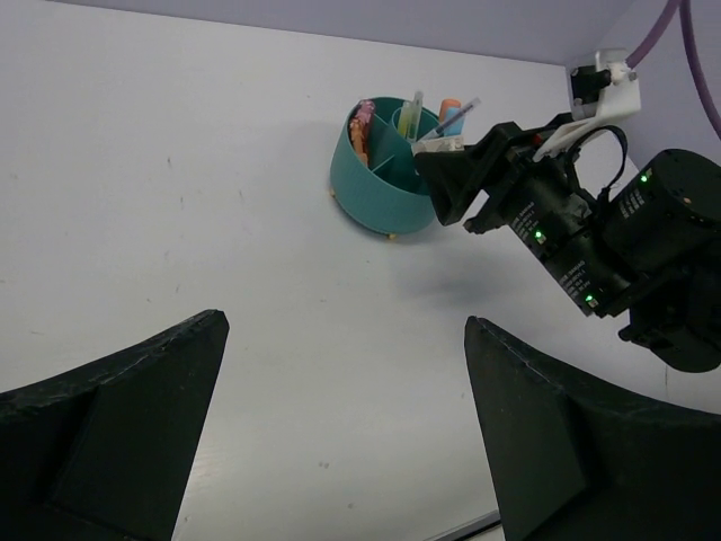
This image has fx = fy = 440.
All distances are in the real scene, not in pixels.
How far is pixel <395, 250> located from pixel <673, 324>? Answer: Around 297 mm.
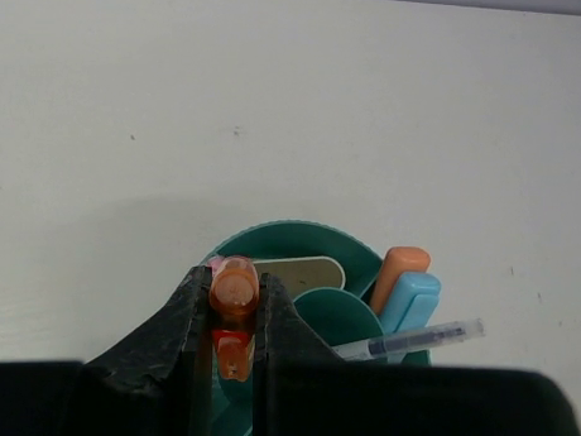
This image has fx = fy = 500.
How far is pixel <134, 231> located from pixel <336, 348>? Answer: Around 164 mm.
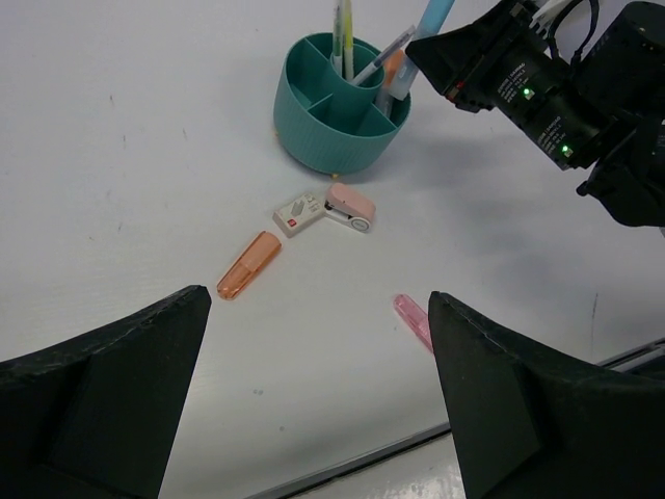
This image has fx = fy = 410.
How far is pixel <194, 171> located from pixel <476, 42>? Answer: Around 311 mm.
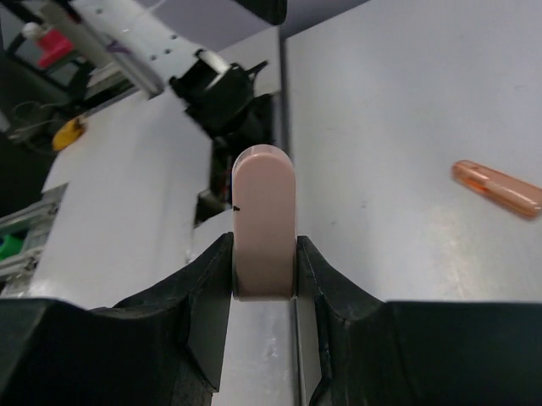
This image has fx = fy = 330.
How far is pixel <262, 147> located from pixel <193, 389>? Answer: Around 75 mm.
